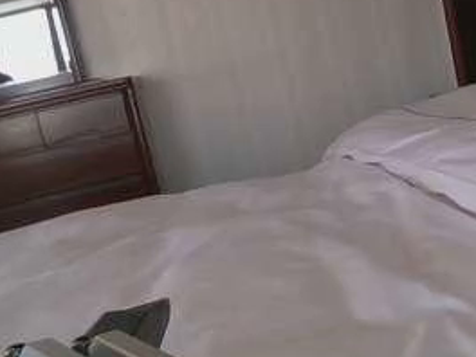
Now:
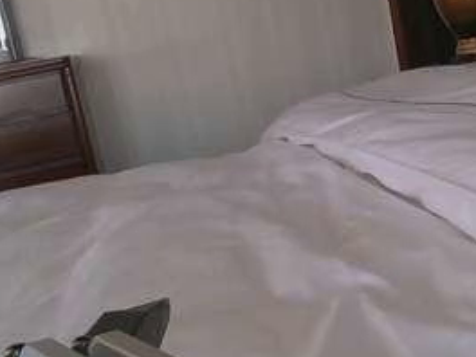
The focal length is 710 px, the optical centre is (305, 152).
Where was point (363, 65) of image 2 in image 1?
[421, 80]
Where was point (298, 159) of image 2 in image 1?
[366, 178]
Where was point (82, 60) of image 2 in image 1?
[142, 80]
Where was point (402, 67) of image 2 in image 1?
[461, 82]
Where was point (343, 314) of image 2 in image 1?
[428, 340]
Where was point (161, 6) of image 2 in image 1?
[219, 25]
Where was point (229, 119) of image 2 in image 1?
[287, 136]
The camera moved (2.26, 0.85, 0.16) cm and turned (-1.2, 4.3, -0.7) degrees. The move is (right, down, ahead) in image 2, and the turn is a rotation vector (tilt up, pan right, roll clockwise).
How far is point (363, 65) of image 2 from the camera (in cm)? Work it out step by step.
Same point in image 1: (421, 80)
Lens distortion: small
Corrected for the turn = (421, 80) rotated by (1.2, -4.3, 0.7) degrees = (368, 67)
Disparity in x = 368 - 363 = 5 px, too small to triangulate
Depth ≈ 360.8 cm
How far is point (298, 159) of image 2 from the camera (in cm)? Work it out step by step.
Same point in image 1: (366, 178)
Lens distortion: small
Corrected for the turn = (366, 178) rotated by (1.2, -4.3, 0.7) degrees = (312, 163)
Disparity in x = 312 - 298 = 14 px
Pixels from centre = 312 - 305 = 7 px
Depth = (focal length · move right - pixels from centre · move ahead) / disparity = (710 · 2.26 - 7 · 0.16) / 14 = (1604.6 - 1.12) / 14 = 1603.48 / 14 = 114.5 cm
